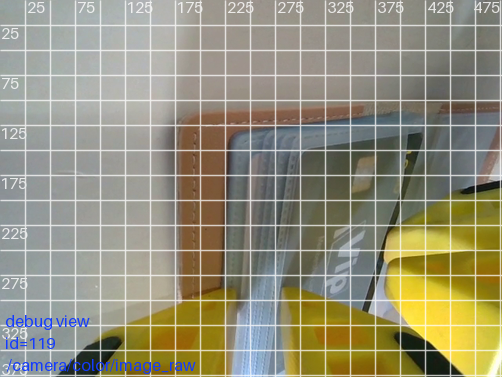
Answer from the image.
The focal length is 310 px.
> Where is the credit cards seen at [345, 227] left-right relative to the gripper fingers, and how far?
Right by 28 mm
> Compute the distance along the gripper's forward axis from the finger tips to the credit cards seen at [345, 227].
14 mm
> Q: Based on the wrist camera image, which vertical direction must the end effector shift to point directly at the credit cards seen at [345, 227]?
Up
